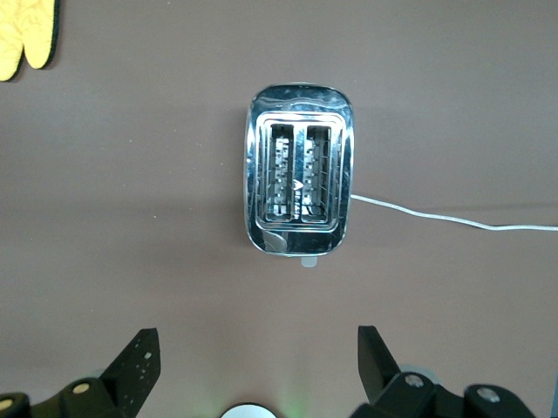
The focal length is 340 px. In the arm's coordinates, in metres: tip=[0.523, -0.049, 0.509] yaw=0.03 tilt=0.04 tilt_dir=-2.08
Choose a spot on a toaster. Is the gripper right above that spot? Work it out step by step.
Toaster: pixel (298, 180)
Where the gripper would land: (276, 213)
Error right in the image ≈ 0.033 m
Error up in the image ≈ 0.053 m
Image right, in the arm's axes = (cos(yaw), sin(yaw)) = (cos(0.03), sin(0.03)) = (1.000, 0.030)
Image up, in the arm's axes = (-sin(yaw), cos(yaw)) = (-0.030, 1.000)
Move = error right × image right + error up × image up = 0.033 × (1.000, 0.030) + 0.053 × (-0.030, 1.000) = (0.031, 0.054) m
Target = tip + move = (0.523, -0.049) + (0.031, 0.054) = (0.554, 0.005) m
Length of the move = √(0.031² + 0.054²) = 0.062 m
Lined up (within 0.02 m)? 0.062 ≥ 0.02, so no
